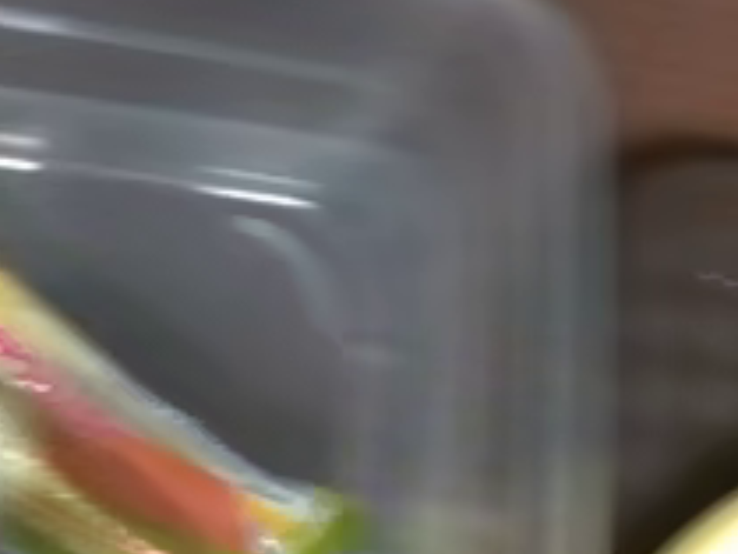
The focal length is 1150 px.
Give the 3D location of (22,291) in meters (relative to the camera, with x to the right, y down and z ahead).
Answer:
(-0.068, 0.003, 0.225)

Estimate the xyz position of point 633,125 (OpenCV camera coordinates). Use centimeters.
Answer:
(6.6, -3.8, 29.0)

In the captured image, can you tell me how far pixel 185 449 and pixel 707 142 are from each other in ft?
0.51

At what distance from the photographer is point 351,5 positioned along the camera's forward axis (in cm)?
17.7

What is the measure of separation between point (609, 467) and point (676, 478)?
0.68 inches

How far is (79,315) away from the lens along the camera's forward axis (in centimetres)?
24.4

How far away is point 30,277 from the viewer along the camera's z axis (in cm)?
24.3

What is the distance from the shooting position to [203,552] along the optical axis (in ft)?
0.74

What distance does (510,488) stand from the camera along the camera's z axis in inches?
10.24

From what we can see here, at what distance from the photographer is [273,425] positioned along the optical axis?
25.0cm

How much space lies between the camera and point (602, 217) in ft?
0.92

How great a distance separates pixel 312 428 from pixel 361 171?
0.06 meters

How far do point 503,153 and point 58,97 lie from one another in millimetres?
103

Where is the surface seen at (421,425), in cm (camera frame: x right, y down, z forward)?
(1.2, 3.3, 25.8)

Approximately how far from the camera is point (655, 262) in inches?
11.10

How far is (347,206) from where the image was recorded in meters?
0.26
